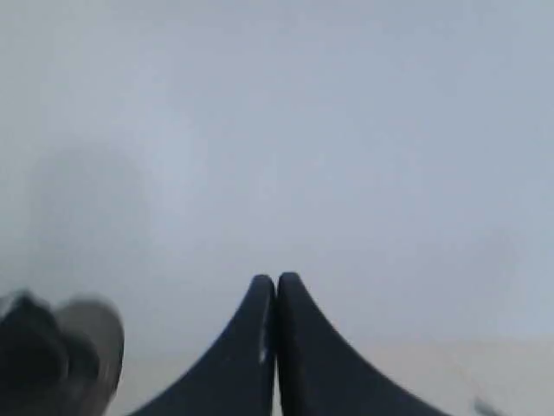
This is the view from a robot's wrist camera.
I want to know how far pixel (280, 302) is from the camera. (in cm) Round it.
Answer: 10 cm
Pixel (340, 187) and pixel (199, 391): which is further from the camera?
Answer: pixel (340, 187)
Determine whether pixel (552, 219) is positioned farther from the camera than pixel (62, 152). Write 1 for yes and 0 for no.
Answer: 1
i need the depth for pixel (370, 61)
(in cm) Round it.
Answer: 49 cm
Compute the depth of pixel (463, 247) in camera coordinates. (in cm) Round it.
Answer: 56 cm
